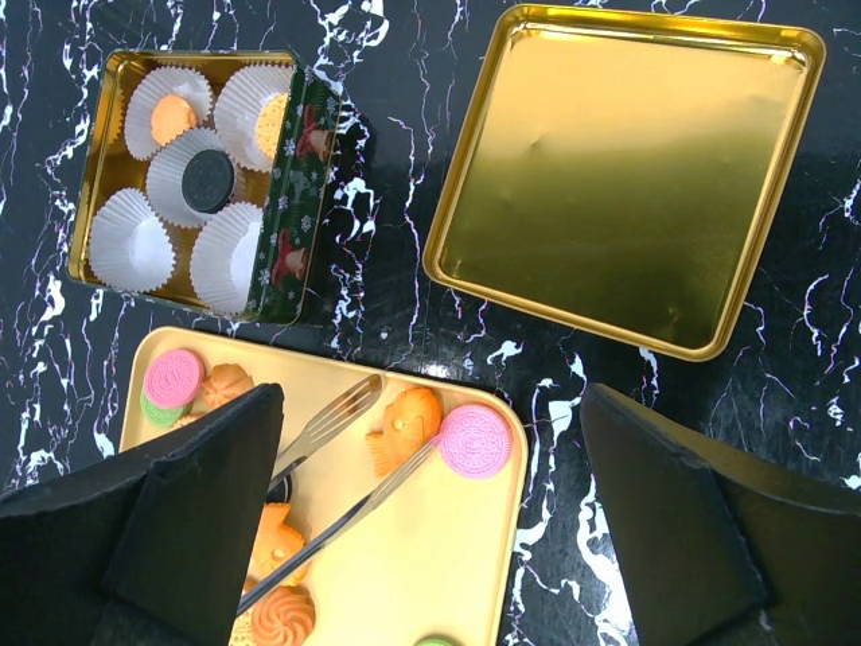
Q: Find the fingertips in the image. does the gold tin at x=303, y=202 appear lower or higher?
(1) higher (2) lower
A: 1
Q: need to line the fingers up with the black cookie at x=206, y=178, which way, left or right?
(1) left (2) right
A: 1
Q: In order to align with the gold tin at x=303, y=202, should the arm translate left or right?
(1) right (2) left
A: 2
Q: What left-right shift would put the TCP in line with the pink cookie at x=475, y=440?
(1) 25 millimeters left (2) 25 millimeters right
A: 2
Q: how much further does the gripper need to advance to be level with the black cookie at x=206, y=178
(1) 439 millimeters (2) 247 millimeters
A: 2
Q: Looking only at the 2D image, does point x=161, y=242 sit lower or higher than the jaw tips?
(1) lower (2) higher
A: 2
